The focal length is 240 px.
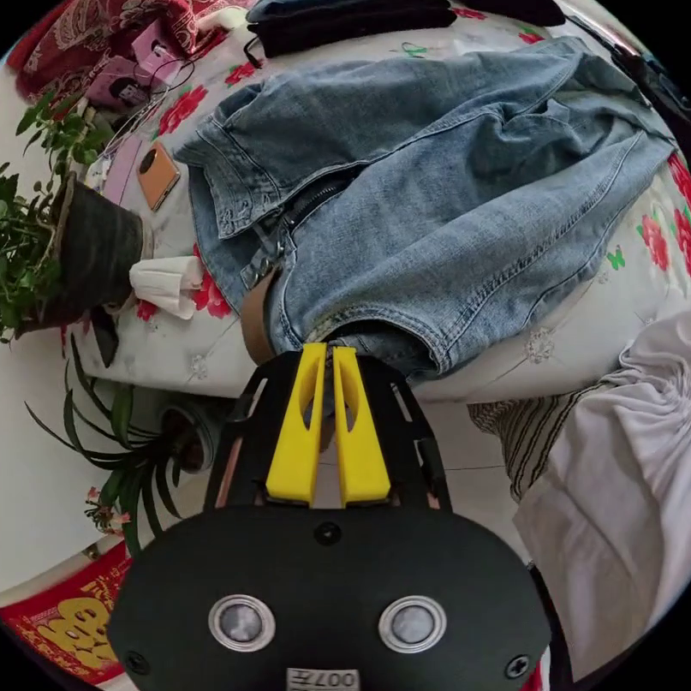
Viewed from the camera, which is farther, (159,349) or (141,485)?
(141,485)

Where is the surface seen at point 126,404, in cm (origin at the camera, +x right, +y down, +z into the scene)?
(-53.1, 14.4, 42.6)

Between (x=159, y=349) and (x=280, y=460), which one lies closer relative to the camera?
(x=280, y=460)

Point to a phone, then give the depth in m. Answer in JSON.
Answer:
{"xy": [157, 175], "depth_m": 0.314}

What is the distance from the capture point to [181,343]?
32.1 centimetres

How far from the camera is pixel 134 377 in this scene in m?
0.374

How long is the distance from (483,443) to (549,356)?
44.08 inches

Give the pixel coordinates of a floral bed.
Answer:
[673, 271]

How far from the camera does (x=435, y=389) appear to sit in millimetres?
251

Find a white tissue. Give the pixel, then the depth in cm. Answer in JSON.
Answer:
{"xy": [168, 283], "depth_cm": 27.5}

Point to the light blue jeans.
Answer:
[433,185]

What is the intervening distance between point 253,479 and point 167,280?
1.100ft

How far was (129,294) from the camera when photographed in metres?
0.320

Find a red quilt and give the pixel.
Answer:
(134, 5)

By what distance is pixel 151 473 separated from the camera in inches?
24.38

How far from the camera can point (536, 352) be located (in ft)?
0.625

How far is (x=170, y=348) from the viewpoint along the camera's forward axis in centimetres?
32.9

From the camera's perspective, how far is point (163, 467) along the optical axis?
2.244ft

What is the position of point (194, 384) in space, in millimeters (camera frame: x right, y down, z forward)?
(-234, 60, 328)

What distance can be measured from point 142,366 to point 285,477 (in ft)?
1.552

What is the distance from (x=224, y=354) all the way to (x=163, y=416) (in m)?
0.824

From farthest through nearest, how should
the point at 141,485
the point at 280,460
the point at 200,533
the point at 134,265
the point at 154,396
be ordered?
the point at 154,396 → the point at 141,485 → the point at 134,265 → the point at 280,460 → the point at 200,533
